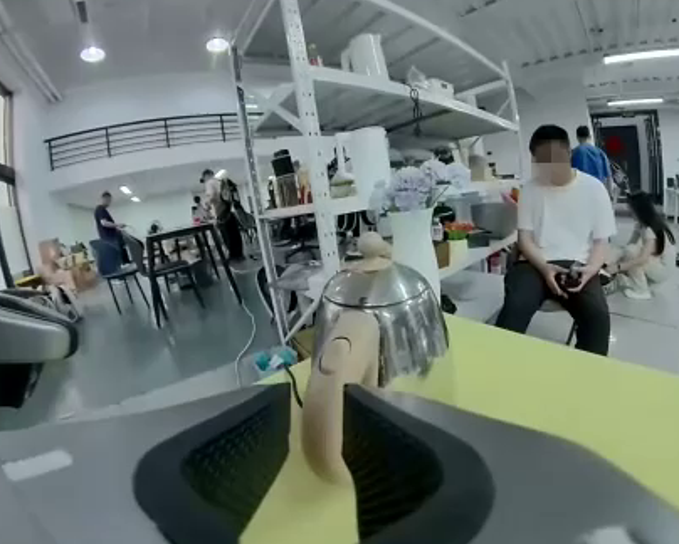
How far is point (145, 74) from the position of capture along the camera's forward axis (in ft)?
12.584

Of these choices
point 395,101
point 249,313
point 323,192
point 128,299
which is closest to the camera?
point 323,192

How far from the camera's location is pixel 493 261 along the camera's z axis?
232.9 cm

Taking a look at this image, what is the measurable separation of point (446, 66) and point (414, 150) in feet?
2.345

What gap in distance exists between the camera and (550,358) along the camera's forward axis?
13.14 inches

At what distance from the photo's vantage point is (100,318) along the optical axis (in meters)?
2.092

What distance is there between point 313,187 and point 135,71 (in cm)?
676.9

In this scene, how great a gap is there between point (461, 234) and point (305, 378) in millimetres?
1264

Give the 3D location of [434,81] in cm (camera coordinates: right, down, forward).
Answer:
(57.8, -111.2, 124.3)

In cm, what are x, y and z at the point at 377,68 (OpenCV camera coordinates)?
(17.0, -83.9, 87.5)

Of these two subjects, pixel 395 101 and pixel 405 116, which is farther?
pixel 405 116

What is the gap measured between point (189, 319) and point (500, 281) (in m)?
2.586

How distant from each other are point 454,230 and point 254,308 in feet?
5.052

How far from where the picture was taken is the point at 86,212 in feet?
13.525

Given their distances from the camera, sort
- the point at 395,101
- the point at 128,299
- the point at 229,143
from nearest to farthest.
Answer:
1. the point at 395,101
2. the point at 128,299
3. the point at 229,143

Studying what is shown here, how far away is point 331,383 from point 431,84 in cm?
168.0

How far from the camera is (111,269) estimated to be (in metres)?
2.150

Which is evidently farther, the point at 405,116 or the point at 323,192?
the point at 405,116

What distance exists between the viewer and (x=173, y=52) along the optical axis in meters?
3.847

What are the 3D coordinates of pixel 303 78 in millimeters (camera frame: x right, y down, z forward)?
(-99, -572, 631)

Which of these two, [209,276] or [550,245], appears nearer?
[550,245]

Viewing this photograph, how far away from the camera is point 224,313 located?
1.930 m

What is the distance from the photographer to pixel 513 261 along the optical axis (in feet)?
4.210
